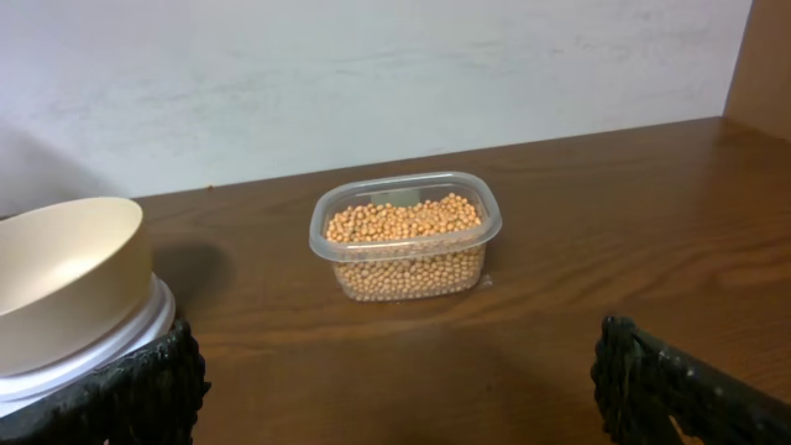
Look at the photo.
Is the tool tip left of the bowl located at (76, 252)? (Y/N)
N
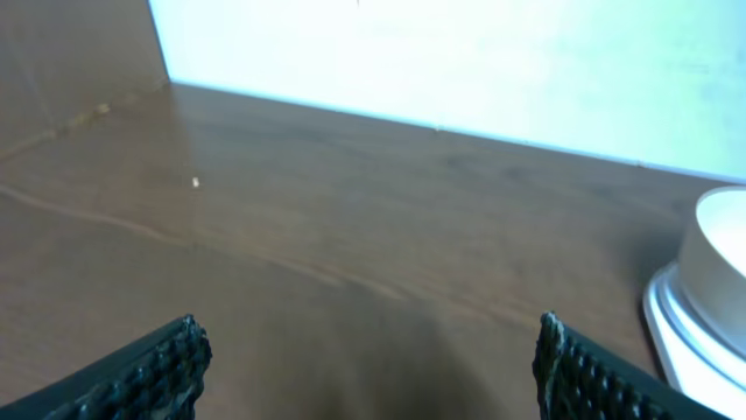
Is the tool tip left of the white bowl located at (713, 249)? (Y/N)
Y
